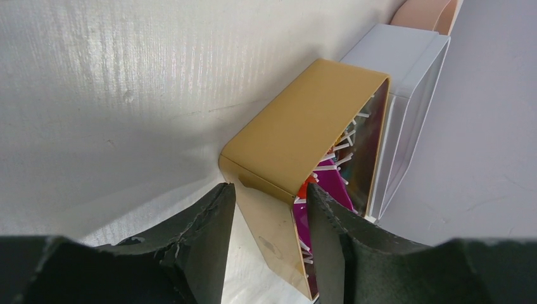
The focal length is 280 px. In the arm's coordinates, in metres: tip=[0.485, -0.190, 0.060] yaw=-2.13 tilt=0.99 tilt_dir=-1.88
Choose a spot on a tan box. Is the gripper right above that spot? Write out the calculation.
Tan box: pixel (271, 156)
Where the gripper would land: (230, 169)
Offset right in the image ~ 0.004 m
Offset up in the image ~ 0.019 m
Image right, in the arm's axes = (cos(yaw), sin(yaw)) = (cos(-2.13), sin(-2.13)) = (-0.531, -0.848)
Image up, in the arm's axes = (-sin(yaw), cos(yaw)) = (0.848, -0.531)
Move = offset right * image right + offset up * image up = 0.004 * (-0.531, -0.848) + 0.019 * (0.848, -0.531) = (0.014, -0.013) m
Target = tip + move = (0.485, -0.190) + (0.014, -0.013) = (0.499, -0.203) m
Distance to move = sqrt(0.014**2 + (-0.013)**2) = 0.019 m
Lined up (within 0.02 m)? 0.019 < 0.02, so yes
